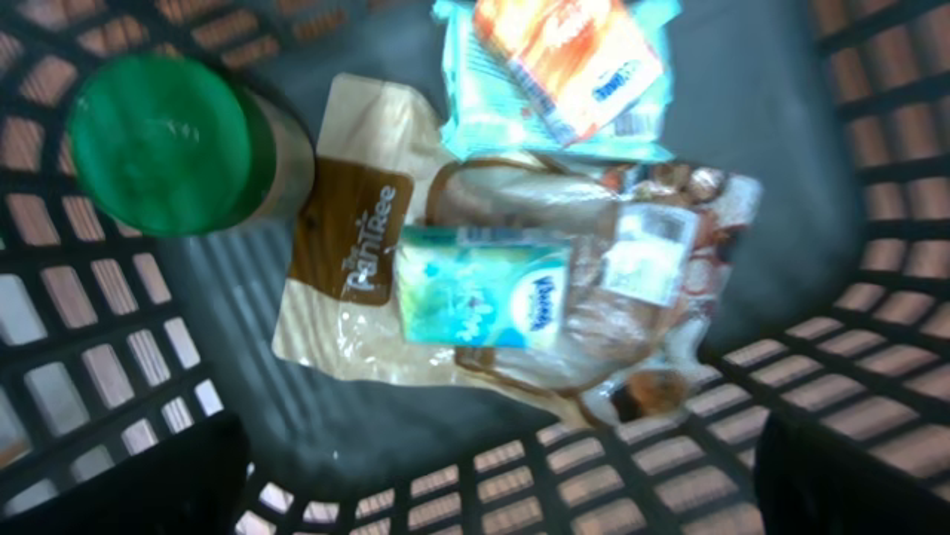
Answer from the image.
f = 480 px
**Question:** will need to grip the white label seen at (647, 254), how wide is it
Options: 3.5cm | 1.0cm | 1.5cm | 2.3cm
**Answer:** 3.5cm

**Question:** Report the depth value at the white label seen at (647, 254).
Options: 24.1cm | 52.3cm | 245.5cm | 113.3cm
**Answer:** 24.1cm

**Question:** Tell me the distance from the viewpoint to the pale green packet seen at (496, 125).
Options: 14.4cm | 23.6cm
**Answer:** 23.6cm

